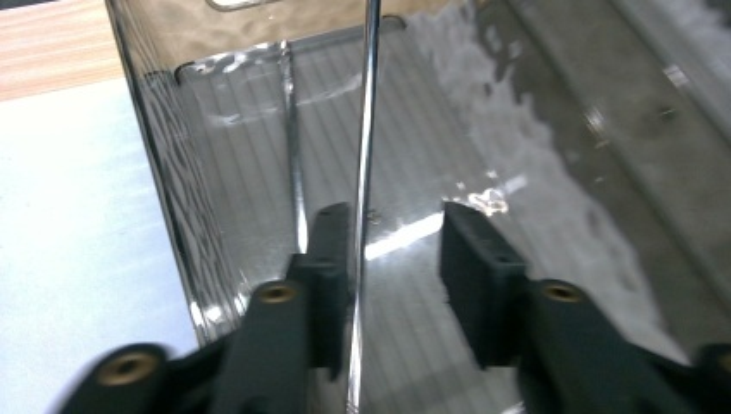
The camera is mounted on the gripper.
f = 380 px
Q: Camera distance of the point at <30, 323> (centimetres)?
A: 16.4 centimetres.
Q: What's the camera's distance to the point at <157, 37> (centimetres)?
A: 20.2 centimetres.
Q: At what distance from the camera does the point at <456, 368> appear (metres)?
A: 0.171 metres.
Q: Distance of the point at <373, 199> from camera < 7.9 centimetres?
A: No.
